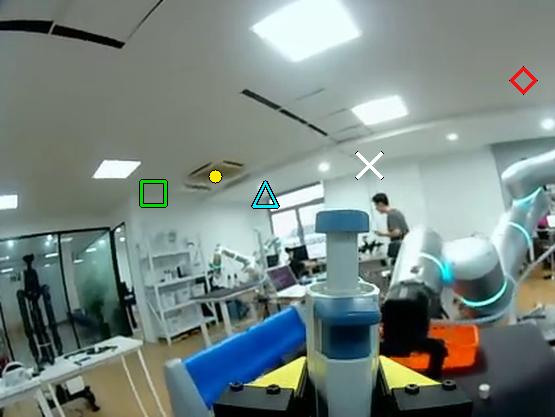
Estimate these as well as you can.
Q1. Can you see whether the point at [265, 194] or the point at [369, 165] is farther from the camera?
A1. The point at [265, 194]

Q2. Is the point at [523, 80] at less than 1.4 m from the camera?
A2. No

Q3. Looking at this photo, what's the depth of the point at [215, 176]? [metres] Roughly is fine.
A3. 4.8 m

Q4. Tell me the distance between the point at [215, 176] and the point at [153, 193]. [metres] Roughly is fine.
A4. 1.3 m

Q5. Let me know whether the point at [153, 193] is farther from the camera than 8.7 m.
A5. No

